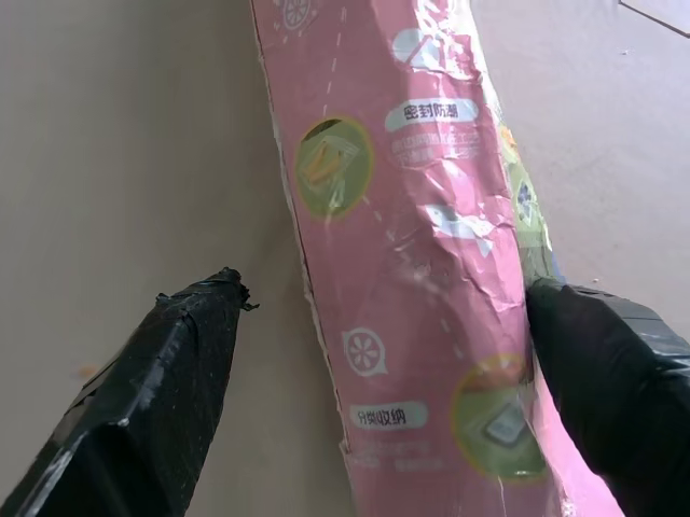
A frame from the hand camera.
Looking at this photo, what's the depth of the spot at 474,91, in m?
0.099 metres.

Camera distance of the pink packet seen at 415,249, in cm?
8.3 centimetres.

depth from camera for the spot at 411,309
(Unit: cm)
8.3 centimetres.

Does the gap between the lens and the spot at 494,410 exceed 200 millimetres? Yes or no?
No.

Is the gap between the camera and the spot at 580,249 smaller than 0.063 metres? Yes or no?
No.

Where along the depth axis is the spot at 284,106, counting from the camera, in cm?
11.3 centimetres.

